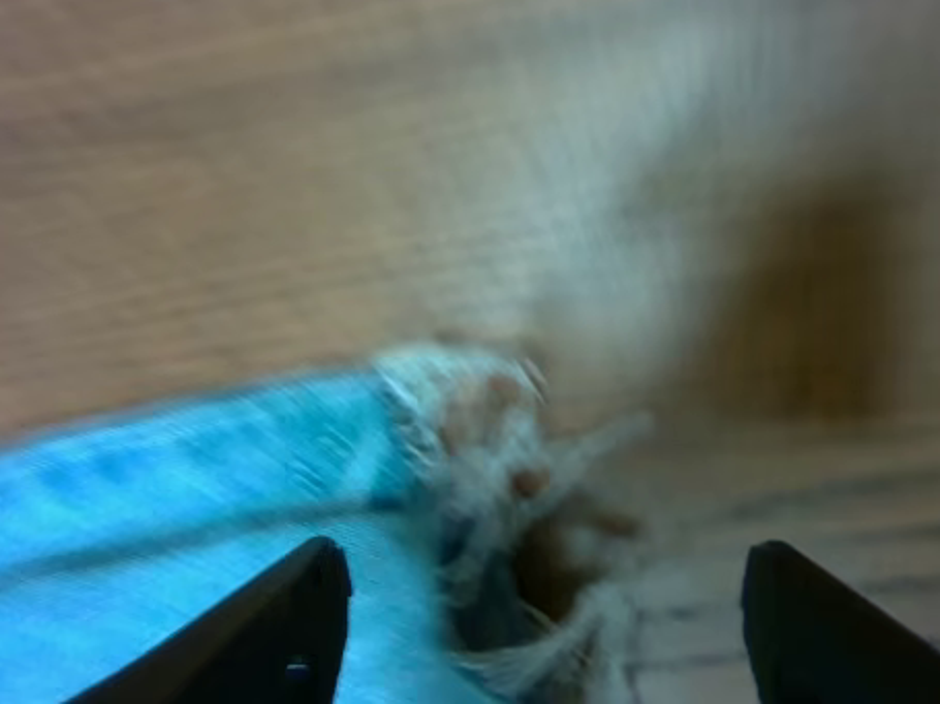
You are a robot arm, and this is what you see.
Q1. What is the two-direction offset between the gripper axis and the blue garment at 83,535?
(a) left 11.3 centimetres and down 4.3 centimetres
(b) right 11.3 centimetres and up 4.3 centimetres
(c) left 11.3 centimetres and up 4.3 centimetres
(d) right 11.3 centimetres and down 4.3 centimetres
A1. (a) left 11.3 centimetres and down 4.3 centimetres

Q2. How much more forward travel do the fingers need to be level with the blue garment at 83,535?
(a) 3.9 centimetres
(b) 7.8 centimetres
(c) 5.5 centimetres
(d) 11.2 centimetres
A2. (c) 5.5 centimetres

